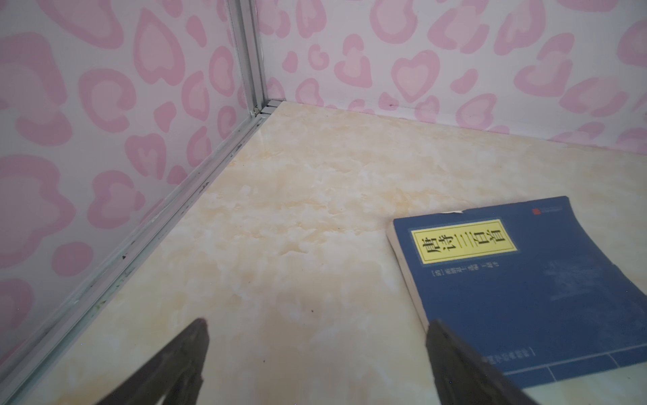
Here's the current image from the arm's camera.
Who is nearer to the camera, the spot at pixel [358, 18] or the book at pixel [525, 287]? Looks like the book at pixel [525, 287].
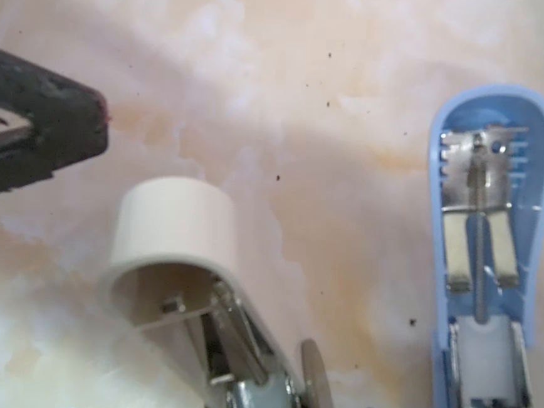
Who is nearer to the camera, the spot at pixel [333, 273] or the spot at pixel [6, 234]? Looks like the spot at pixel [333, 273].
